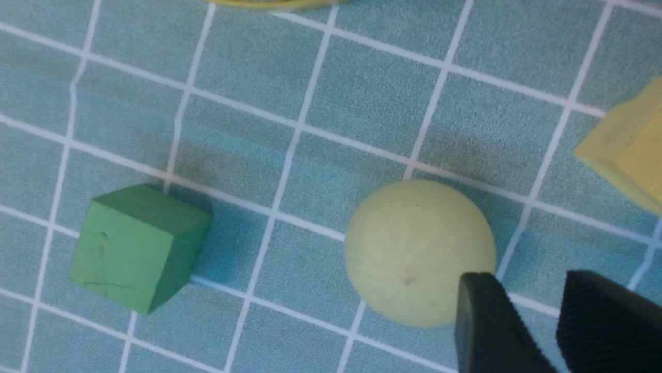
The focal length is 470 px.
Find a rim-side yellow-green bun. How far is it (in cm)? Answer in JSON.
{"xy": [419, 239], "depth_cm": 15.8}
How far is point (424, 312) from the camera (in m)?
0.16
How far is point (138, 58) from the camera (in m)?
0.20
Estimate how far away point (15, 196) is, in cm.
21.5
